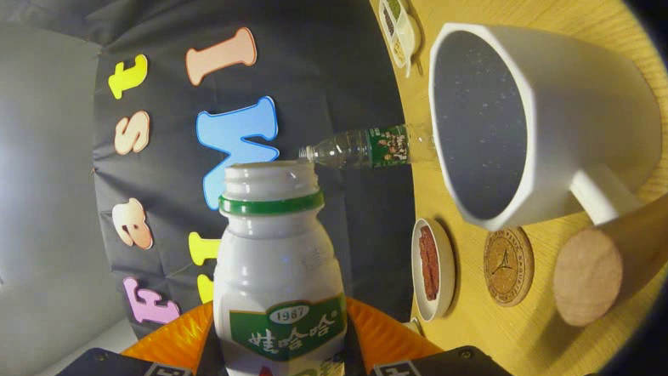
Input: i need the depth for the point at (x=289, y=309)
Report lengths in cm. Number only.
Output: 8.5
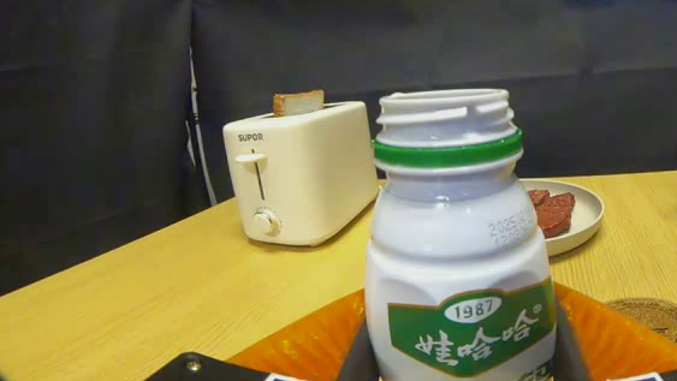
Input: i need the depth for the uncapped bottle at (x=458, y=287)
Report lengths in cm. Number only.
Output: 8.8
